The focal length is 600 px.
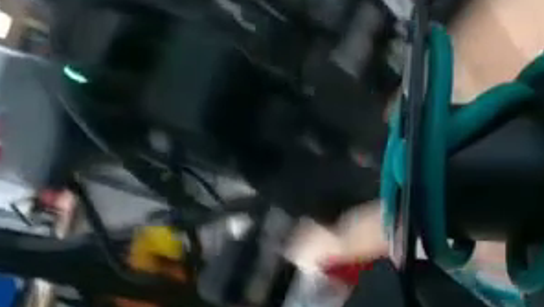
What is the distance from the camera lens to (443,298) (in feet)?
0.270

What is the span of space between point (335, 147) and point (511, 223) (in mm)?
173

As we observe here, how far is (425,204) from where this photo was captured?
0.105 meters

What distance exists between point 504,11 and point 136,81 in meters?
0.299

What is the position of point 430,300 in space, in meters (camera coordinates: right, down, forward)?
(0.023, 0.021, 0.083)

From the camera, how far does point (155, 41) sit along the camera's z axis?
0.361 metres

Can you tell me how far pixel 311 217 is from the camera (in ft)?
0.969

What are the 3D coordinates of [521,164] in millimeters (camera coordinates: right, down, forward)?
(49, 2, 112)

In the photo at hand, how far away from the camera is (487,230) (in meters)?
0.117

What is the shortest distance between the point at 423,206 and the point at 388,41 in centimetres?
23.6

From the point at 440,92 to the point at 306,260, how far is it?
21.18 inches

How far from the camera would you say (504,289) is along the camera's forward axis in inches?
13.64

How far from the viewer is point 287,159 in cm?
29.0

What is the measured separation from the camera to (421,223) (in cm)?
10.6

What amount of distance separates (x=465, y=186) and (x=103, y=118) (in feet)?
0.761

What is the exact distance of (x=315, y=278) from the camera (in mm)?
453

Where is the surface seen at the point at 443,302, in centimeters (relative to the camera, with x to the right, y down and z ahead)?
(2.5, 2.1, 8.2)
